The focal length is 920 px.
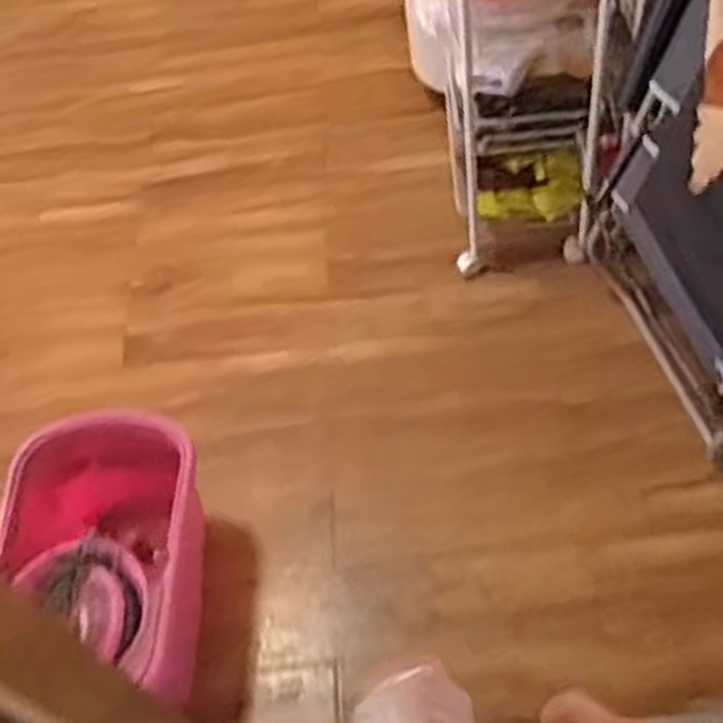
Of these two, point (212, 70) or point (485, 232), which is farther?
point (212, 70)

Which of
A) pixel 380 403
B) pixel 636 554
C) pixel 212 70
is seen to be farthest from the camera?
pixel 212 70

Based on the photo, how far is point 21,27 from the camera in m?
2.360

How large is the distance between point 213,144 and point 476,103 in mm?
696

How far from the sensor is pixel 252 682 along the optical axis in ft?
4.557

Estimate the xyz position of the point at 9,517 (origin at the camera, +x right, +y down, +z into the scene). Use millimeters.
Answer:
(-502, 222, 1348)

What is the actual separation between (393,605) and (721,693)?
522mm

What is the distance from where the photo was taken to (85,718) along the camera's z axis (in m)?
0.928

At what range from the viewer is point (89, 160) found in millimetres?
2038

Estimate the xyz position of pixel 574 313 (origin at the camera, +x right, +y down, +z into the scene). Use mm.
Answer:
(382, -87, 1635)

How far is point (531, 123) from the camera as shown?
1.568 m

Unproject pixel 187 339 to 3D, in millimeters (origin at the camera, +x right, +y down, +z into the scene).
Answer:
(-333, -43, 1787)

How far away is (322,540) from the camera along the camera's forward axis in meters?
1.515

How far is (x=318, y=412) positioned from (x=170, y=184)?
2.196 feet

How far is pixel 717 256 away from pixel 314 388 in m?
0.762

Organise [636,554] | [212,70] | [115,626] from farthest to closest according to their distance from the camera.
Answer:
[212,70] > [636,554] > [115,626]

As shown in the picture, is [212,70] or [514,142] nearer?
[514,142]

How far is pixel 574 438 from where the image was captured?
1598mm

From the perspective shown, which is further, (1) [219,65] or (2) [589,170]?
(1) [219,65]

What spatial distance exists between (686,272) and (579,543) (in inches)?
20.07

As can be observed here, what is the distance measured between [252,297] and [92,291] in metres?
0.317

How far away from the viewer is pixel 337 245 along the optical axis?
186.2cm

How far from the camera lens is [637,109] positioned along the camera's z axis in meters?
1.411
